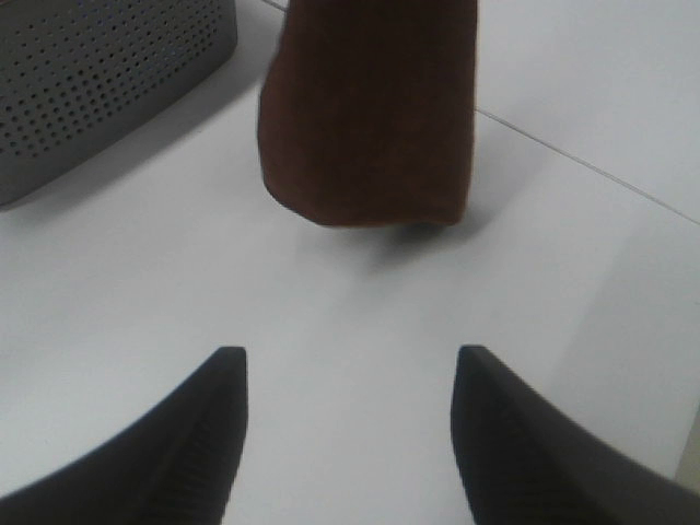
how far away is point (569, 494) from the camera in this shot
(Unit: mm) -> Estimated at 67 mm.
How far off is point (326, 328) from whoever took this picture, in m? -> It's roughly 0.418 m from the lens.
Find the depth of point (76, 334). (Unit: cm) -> It's about 40.6 cm away.
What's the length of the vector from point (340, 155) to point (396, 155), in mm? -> approx 38 mm
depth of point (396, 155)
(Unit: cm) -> 37.0 cm from the camera.
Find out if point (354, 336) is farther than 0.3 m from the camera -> yes
